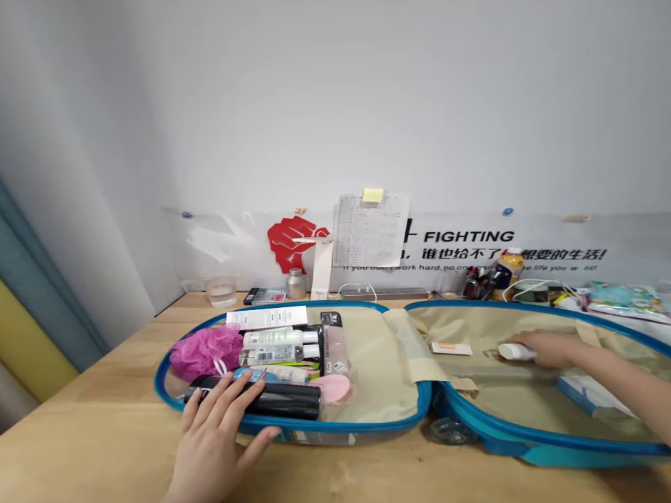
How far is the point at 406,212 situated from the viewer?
68.7cm

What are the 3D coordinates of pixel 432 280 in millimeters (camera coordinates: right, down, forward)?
(333, 134, 809)

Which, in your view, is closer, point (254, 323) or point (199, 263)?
point (254, 323)

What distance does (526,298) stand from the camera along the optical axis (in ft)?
2.321

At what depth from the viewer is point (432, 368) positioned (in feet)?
1.105

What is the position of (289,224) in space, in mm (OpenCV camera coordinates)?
(-141, -110, 684)

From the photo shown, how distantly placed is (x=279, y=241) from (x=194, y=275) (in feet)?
1.249

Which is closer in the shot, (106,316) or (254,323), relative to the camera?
(254,323)

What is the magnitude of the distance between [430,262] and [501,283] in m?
0.228

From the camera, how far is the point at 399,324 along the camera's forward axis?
43.8 centimetres

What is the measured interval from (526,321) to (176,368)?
2.380ft

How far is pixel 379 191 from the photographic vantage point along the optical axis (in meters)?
0.643

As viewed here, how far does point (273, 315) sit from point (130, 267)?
0.450 metres

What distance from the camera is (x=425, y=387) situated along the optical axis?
1.016 ft

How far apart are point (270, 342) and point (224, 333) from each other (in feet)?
0.287

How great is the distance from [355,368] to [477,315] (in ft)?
1.166

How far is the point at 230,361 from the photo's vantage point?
0.386 m

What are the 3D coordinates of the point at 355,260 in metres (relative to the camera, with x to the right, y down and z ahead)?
(0.064, 0.041, 0.754)

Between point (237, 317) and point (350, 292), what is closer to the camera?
point (237, 317)

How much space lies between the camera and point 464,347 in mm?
504

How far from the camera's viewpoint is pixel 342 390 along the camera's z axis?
1.115 ft
